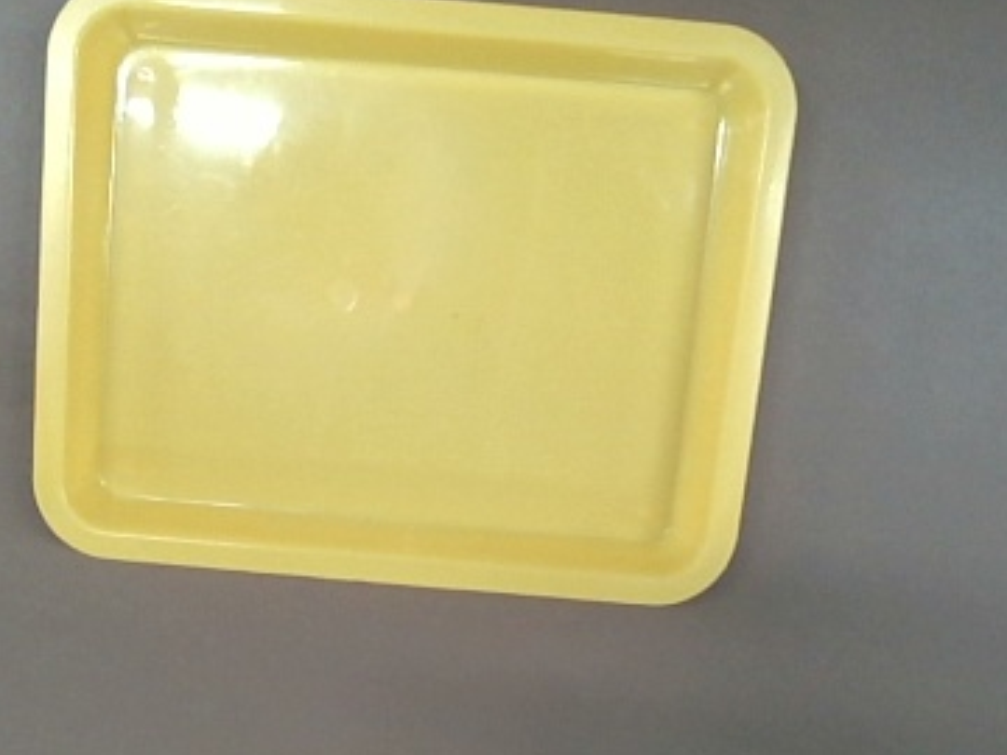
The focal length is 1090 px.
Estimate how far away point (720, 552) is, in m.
0.513
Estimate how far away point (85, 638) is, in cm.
54.8
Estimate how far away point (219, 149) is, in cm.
50.8
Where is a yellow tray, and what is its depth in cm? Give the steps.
Position in the image: (65, 292)
Opposite edges: (40, 260), (768, 322)
Apparent size = √((768 - 40)² + (322 - 260)²) = 731 px
Physical size ≈ 33.4 cm
Distance from the camera = focal length × physical size / apparent size = 1090 × 33.4 / 731 = 49.8 cm
